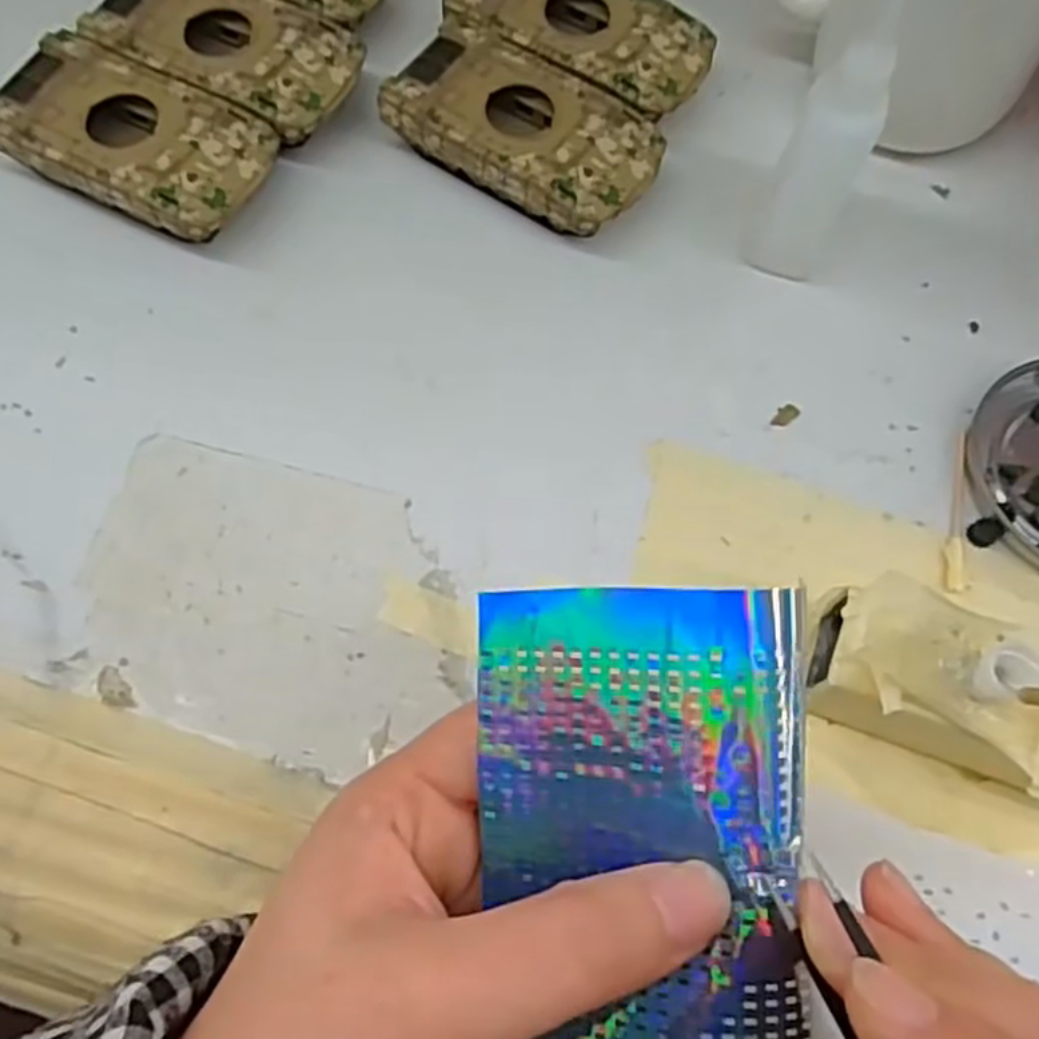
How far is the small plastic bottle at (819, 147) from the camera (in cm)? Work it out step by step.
Opposite edges: (877, 41), (770, 274)
Actual size ≈ 8.3 cm
Size in the image = √((877 - 770)² + (274 - 41)²) = 256 px
Focal length ≈ 920 px
Depth = focal length · actual size / size in the image = 920 · 8.3 / 256 = 29.8 cm
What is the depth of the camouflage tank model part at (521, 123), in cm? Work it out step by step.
Opposite edges: (408, 65), (640, 197)
Actual size ≈ 9.7 cm
Size in the image = √((640 - 408)² + (197 - 65)²) = 267 px
Depth = focal length · actual size / size in the image = 920 · 9.7 / 267 = 33.4 cm
